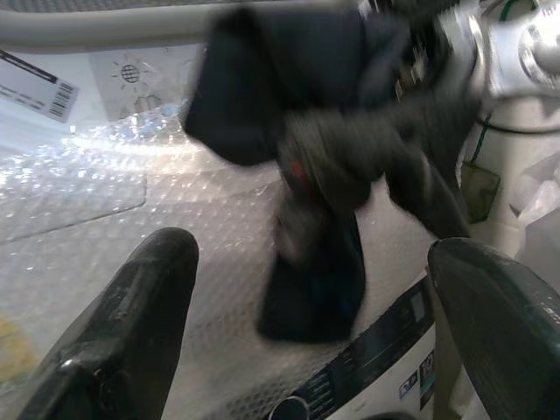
Give the depth of pixel (215, 334) relative to the camera. Measure in centimeters. Leave out the unit.
Answer:
27.8
How far off is pixel (135, 32) from whoever took this picture, in centimeters? Leave out the unit.
Answer:
21.0
Which is farther out, pixel (178, 156) or pixel (513, 240)?
Answer:
pixel (513, 240)
Find the distance between pixel (41, 160) and the camera. Measure in centimeters. Leave out the unit.
Answer:
19.8
From where the camera stands, is pixel (432, 262) or pixel (109, 259) closer?
Answer:
pixel (432, 262)
I want to know how far pixel (432, 262) is from pixel (215, 334). Measure in centimeters. Leave out the unit.
Answer:
21.9
